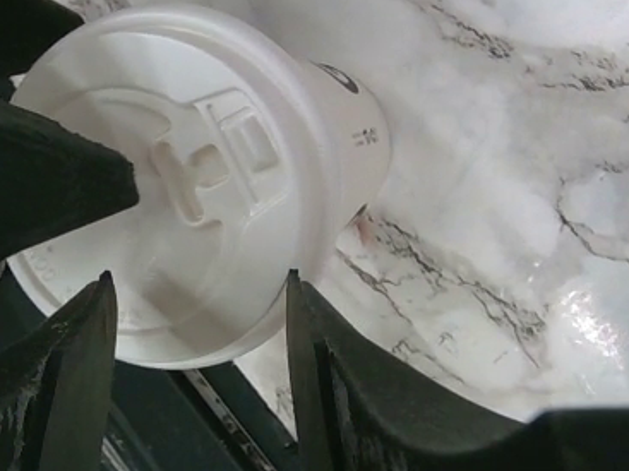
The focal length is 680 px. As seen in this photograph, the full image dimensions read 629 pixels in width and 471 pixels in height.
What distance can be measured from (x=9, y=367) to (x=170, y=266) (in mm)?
63

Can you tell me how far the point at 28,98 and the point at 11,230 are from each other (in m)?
0.039

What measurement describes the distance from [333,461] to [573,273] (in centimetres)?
17.0

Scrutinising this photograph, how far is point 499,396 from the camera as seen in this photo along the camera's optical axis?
0.842ft

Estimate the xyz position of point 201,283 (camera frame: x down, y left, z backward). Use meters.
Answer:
(0.011, 0.026, -0.151)

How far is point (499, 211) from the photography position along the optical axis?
0.242 meters

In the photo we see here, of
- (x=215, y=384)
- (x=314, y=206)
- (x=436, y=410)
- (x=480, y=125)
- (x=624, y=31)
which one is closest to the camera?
(x=436, y=410)

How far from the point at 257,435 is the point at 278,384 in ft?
0.118

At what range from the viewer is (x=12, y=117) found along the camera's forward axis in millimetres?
117

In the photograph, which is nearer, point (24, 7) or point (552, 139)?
point (24, 7)

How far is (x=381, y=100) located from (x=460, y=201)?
0.151ft

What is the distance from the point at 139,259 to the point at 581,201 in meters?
0.149

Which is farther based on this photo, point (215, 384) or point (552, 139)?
point (215, 384)

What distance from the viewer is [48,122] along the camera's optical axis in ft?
0.414

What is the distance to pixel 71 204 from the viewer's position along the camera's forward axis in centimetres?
13.1

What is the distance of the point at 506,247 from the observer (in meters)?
0.243

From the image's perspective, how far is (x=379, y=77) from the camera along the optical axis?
24.8 centimetres

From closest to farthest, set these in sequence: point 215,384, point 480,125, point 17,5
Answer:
point 17,5 < point 480,125 < point 215,384

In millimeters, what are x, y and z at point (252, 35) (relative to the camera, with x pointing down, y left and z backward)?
(-45, 14, -149)

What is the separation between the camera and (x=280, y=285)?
0.146 meters

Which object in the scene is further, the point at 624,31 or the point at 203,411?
the point at 203,411

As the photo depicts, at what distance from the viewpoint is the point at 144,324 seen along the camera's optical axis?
156 mm

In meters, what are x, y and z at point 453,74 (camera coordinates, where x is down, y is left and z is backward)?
(-0.056, -0.047, -0.237)
